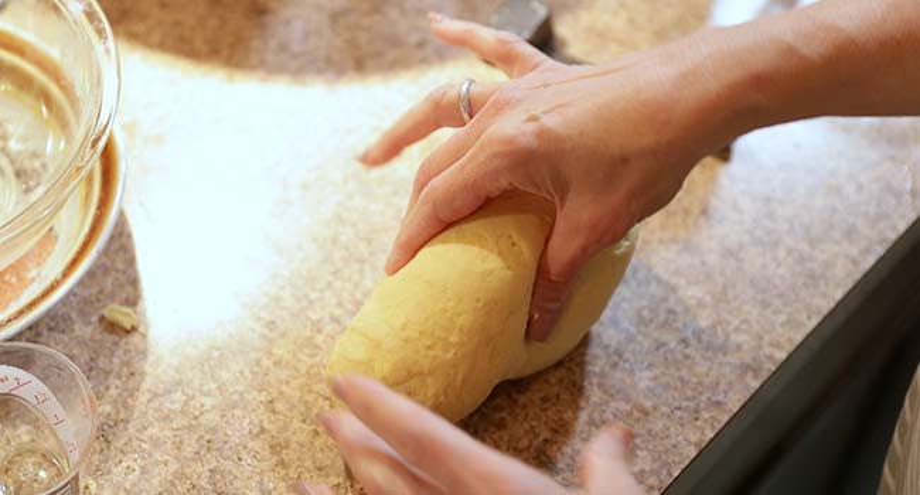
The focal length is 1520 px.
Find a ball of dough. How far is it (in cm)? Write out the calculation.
Location: (473, 311)
Edges: (334, 374), (634, 229)
Apparent size = √((634 - 334)² + (374 - 229)²) = 333 px
Physical size ≈ 16.5 cm
Distance from the camera = focal length × physical size / apparent size = 1520 × 16.5 / 333 = 75.3 cm
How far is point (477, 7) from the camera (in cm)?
101.9
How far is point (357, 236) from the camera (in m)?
0.878
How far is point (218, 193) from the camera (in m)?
0.886
